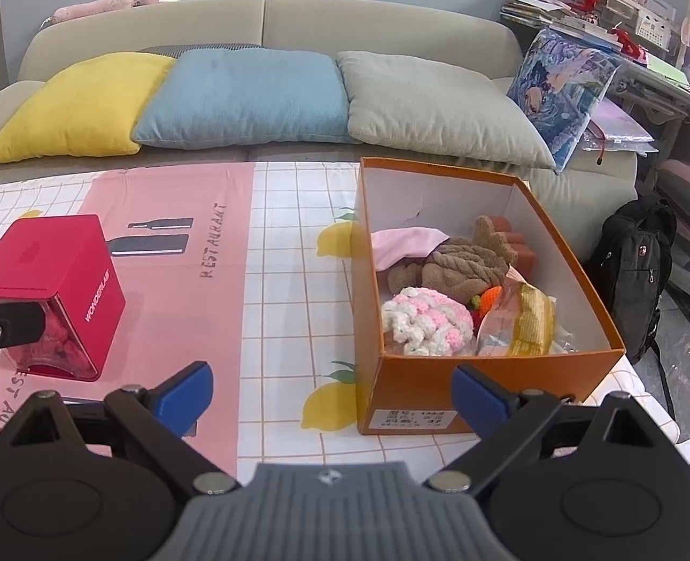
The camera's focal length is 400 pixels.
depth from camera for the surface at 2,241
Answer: Approx. 12 in.
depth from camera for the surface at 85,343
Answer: Approx. 12 in.
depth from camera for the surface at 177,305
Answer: Approx. 17 in.
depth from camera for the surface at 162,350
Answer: Approx. 15 in.
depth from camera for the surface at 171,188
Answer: Approx. 23 in.
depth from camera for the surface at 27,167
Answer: Approx. 25 in.
